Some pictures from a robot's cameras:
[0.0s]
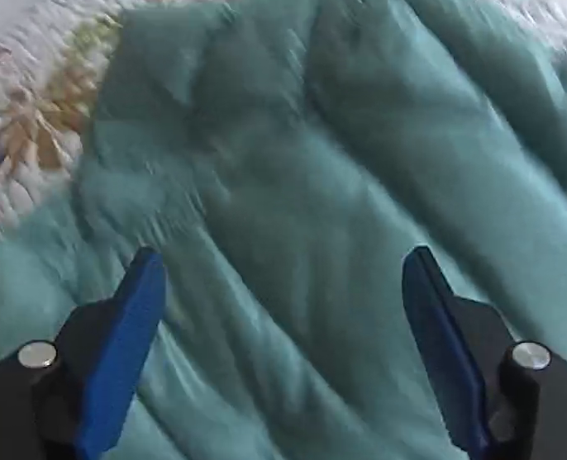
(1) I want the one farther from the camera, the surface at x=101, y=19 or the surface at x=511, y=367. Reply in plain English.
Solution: Comparing the surface at x=101, y=19 with the surface at x=511, y=367, the object at greater depth is the surface at x=101, y=19.
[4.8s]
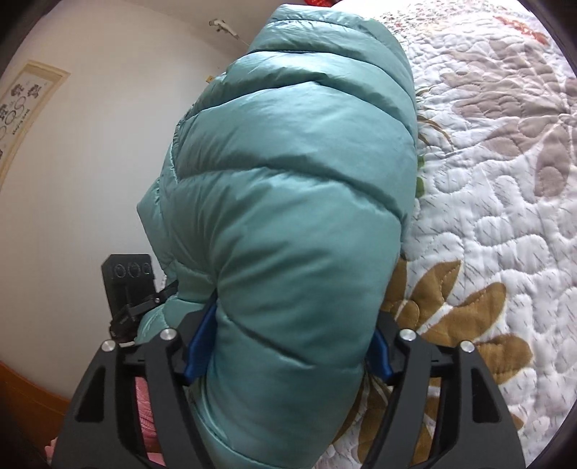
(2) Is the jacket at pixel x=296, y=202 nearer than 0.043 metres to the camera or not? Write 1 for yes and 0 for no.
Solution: 0
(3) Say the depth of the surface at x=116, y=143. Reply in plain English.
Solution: Along the camera's viewing axis, the surface at x=116, y=143 is 0.910 metres out.
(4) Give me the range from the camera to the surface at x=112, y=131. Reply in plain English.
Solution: The camera is separated from the surface at x=112, y=131 by 0.884 metres.
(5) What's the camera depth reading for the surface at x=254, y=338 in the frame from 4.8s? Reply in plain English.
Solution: In camera coordinates, the surface at x=254, y=338 in the frame from 4.8s has a depth of 0.076 metres.
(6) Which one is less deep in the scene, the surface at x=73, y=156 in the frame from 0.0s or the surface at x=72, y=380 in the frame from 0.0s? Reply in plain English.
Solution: Checking the surface at x=73, y=156 in the frame from 0.0s against the surface at x=72, y=380 in the frame from 0.0s, the one with less depth is the surface at x=72, y=380 in the frame from 0.0s.
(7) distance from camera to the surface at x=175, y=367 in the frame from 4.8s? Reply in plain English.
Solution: The estimated depth of the surface at x=175, y=367 in the frame from 4.8s from the camera is 0.062 metres.
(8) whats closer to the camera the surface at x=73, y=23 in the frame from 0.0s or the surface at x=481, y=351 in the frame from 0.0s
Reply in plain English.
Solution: When the surface at x=73, y=23 in the frame from 0.0s and the surface at x=481, y=351 in the frame from 0.0s are compared by distance to the camera, the closer is the surface at x=481, y=351 in the frame from 0.0s.
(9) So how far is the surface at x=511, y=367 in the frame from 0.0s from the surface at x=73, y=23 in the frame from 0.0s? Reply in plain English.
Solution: The distance from the surface at x=511, y=367 in the frame from 0.0s to the surface at x=73, y=23 in the frame from 0.0s is 0.559 metres.
